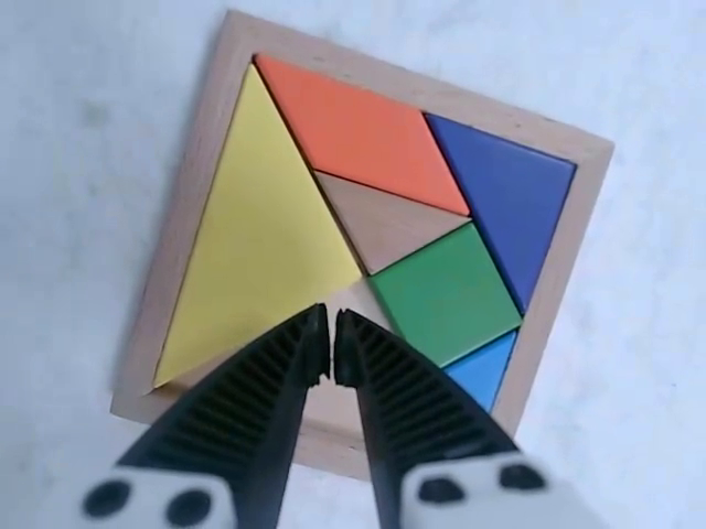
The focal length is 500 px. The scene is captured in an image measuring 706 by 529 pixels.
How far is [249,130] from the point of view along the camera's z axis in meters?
0.150

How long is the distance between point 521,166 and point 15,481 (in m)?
0.185

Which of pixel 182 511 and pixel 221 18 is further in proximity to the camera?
pixel 221 18

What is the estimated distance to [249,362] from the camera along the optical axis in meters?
0.108

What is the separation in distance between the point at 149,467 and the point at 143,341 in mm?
79

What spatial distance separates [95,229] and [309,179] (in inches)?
2.71

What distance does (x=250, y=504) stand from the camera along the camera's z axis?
0.080 metres

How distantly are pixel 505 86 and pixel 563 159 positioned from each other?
0.029 m

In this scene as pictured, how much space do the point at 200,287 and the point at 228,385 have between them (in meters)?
0.059

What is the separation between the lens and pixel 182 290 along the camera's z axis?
6.00 inches

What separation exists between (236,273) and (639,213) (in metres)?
0.130

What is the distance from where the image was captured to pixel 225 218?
0.497 ft

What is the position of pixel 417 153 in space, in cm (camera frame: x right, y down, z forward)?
(1.7, -3.4, 15.2)

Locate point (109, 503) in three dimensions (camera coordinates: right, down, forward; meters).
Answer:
(-0.037, 0.035, 0.073)

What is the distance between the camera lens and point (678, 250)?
0.537 ft

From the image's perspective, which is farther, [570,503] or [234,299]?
[234,299]

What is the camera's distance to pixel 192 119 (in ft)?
0.508

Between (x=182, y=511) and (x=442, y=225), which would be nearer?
(x=182, y=511)

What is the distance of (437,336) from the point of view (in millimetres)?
154

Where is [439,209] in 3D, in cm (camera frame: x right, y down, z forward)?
(2.4, -1.7, 15.3)

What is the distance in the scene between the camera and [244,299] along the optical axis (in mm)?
153
